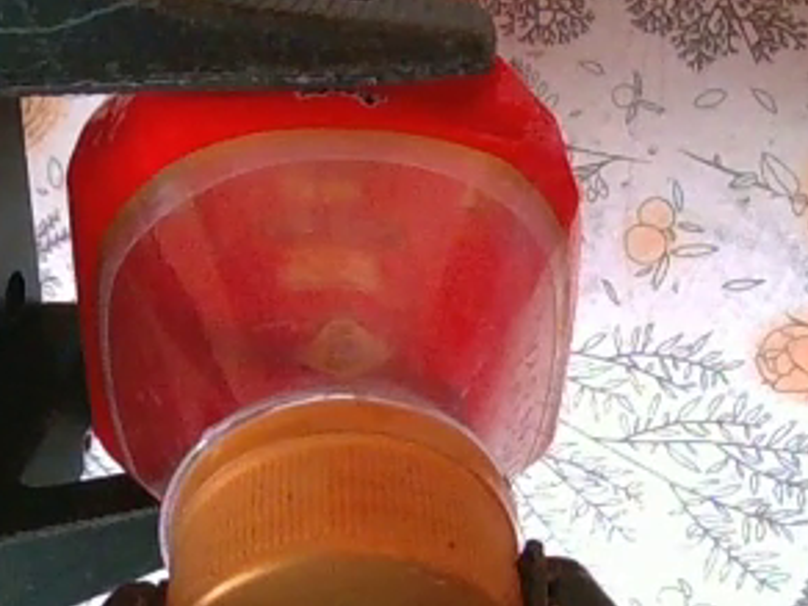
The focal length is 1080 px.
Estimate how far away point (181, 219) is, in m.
0.110
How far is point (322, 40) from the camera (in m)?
0.115
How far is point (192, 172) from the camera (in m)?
0.111
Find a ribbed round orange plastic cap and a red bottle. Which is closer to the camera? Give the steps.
Ribbed round orange plastic cap: pixel (341, 535), depth ≈ 8.1 cm
Red bottle: pixel (327, 280), depth ≈ 10.5 cm
Compare the depths: 8.1 < 10.5
Closer: ribbed round orange plastic cap
